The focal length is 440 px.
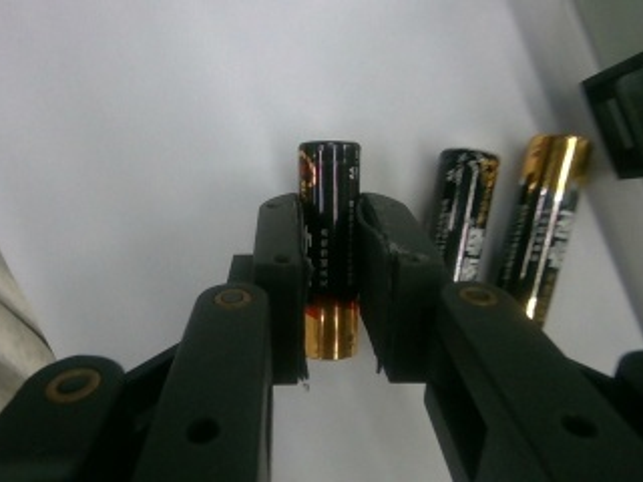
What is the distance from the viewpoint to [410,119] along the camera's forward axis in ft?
0.38

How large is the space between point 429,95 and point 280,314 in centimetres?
7.2

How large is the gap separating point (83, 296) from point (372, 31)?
105 mm

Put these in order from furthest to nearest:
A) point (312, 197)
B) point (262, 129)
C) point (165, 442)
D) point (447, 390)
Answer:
1. point (262, 129)
2. point (312, 197)
3. point (447, 390)
4. point (165, 442)

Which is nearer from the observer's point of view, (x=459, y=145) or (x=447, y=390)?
(x=447, y=390)

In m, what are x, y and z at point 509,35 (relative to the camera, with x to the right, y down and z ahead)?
(0.048, -0.053, 0.114)

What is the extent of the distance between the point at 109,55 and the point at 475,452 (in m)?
0.12

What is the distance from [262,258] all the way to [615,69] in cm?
8.8

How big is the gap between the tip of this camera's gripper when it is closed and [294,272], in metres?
0.04

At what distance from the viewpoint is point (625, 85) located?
9.5 cm

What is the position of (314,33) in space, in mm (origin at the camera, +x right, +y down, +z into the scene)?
(-2, -54, 113)

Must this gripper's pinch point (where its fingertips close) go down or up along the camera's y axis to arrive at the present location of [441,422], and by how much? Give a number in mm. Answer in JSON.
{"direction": "down", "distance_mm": 24}

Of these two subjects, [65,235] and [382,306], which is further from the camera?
[65,235]

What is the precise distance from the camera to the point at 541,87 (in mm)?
115

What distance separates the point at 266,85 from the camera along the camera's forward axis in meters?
0.11

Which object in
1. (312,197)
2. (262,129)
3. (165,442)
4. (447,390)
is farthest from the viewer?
(262,129)

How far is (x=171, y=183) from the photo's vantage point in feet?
0.38

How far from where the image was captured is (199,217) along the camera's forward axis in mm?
116

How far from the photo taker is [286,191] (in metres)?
0.12

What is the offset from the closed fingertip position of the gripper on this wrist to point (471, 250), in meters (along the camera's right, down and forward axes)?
(0.033, -0.004, -0.006)

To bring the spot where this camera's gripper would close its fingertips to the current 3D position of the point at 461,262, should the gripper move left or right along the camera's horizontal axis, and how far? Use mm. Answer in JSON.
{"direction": "right", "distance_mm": 31}

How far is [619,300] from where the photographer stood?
0.12m

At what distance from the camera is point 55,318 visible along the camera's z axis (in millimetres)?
117

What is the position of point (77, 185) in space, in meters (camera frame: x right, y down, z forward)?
(-0.066, -0.015, 0.114)

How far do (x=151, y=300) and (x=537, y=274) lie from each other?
0.10 m

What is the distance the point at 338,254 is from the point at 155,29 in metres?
0.08

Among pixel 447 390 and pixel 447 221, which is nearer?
pixel 447 390
